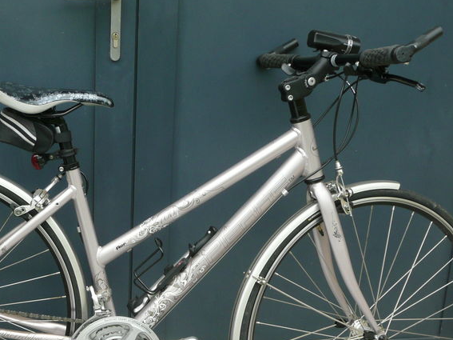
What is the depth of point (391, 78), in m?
1.63
